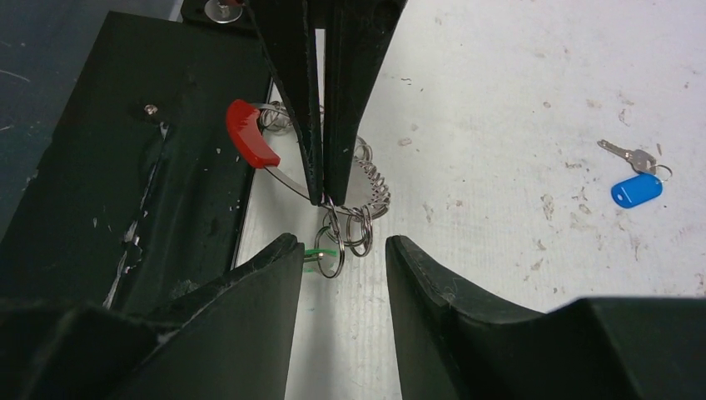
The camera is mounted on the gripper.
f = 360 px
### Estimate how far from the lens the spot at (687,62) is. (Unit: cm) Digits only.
37.2

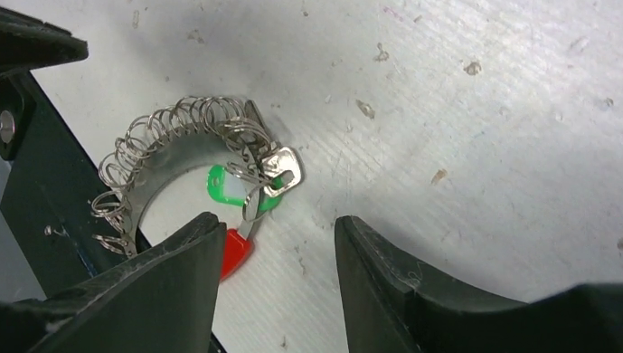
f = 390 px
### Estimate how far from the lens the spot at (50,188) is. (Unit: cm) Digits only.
31.2

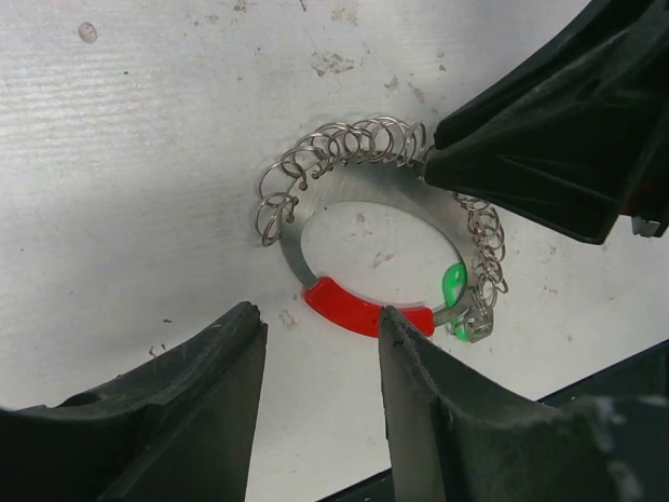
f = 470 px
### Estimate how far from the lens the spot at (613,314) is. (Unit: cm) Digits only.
35.3

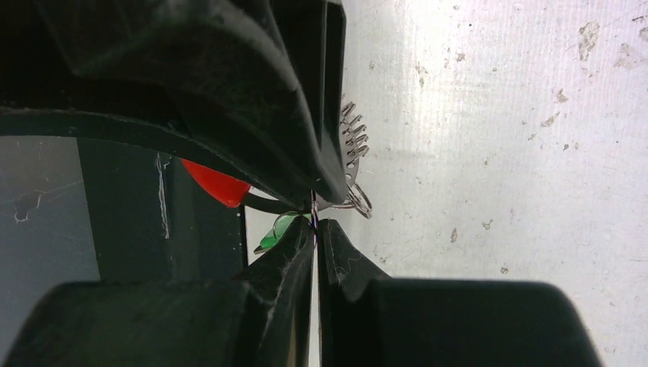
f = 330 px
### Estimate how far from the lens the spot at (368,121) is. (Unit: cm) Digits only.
22.9

